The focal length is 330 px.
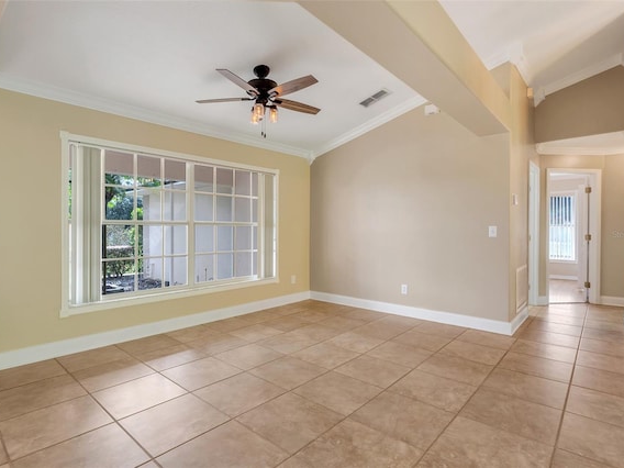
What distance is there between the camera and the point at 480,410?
2.31 metres

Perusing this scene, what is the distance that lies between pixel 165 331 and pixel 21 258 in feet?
5.32

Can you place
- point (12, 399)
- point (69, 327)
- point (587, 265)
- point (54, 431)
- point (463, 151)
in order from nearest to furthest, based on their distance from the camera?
1. point (54, 431)
2. point (12, 399)
3. point (69, 327)
4. point (463, 151)
5. point (587, 265)

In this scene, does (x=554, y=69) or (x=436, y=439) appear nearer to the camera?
(x=436, y=439)

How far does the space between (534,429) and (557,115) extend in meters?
4.67

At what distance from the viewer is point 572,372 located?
295cm

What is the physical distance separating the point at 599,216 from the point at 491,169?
3.07 meters

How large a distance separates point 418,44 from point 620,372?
322 centimetres

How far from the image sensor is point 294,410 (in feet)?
7.45

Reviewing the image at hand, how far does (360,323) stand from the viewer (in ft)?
14.4

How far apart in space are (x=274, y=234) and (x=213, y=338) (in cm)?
206

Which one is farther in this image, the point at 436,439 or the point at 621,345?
the point at 621,345

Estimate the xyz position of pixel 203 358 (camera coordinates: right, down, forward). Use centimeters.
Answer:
(-104, 119, 313)

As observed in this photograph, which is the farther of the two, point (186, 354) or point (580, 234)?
point (580, 234)

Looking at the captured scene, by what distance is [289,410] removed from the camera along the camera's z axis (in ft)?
7.44

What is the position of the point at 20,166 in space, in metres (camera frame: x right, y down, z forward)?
(-2.66, -0.62, 2.92)

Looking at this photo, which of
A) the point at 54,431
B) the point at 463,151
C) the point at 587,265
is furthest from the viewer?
the point at 587,265

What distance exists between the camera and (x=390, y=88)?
13.4ft

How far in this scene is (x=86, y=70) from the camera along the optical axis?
9.47ft

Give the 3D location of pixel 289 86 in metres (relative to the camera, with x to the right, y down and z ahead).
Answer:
(-0.20, -1.28, 2.85)

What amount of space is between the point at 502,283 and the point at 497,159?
1.46m

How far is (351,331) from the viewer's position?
13.3 ft

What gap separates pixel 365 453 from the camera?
6.07 ft
